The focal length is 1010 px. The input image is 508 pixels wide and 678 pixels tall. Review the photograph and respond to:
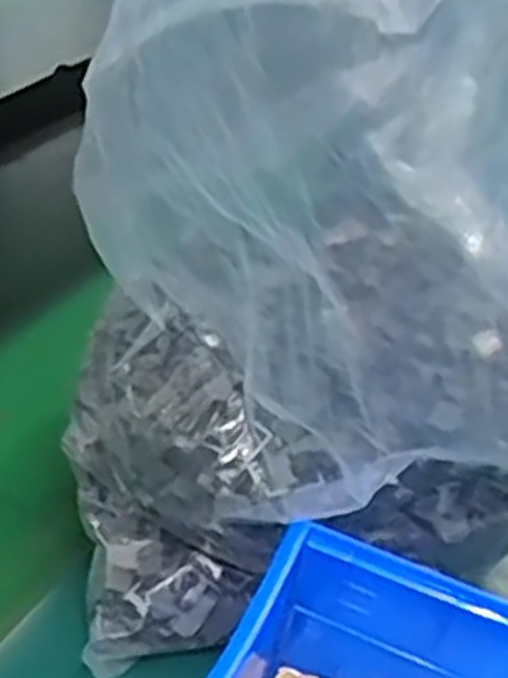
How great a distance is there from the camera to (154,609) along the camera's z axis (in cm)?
35.9

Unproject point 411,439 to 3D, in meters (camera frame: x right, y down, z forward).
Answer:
(0.055, 0.036, 0.356)

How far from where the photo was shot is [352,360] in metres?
0.37

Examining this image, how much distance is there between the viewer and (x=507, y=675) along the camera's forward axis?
331 millimetres

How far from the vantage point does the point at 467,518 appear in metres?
0.36

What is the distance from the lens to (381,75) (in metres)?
0.40

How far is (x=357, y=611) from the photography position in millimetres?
343

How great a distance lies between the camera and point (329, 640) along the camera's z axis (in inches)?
13.94

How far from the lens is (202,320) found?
37.5 cm

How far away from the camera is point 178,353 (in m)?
0.38
